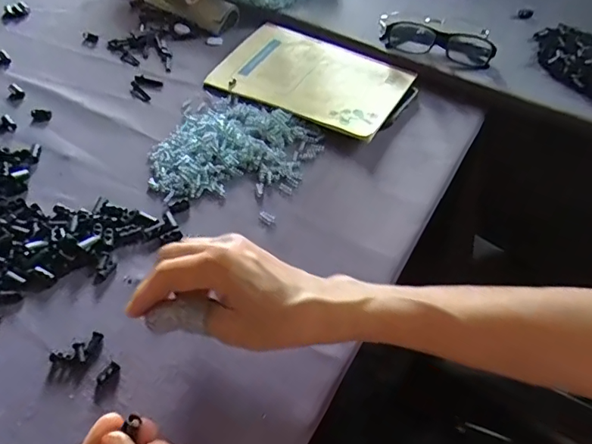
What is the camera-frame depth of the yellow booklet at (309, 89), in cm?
56.7
